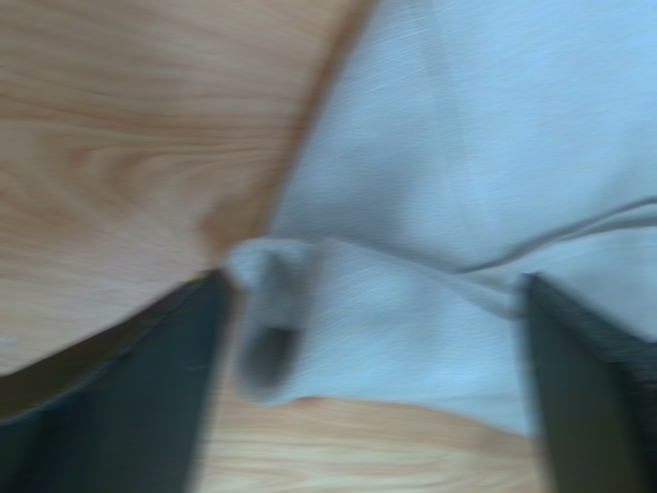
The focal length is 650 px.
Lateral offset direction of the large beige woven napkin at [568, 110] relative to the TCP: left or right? Confirmed: right.
